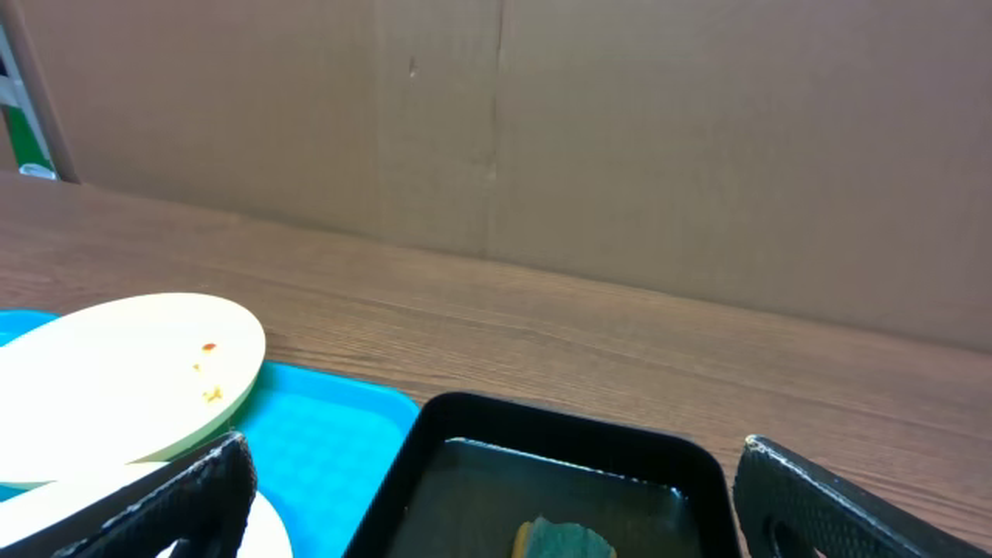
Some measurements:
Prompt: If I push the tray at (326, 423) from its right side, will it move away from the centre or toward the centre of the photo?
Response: Away from the centre.

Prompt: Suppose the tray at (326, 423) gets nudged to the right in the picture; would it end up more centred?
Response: Yes.

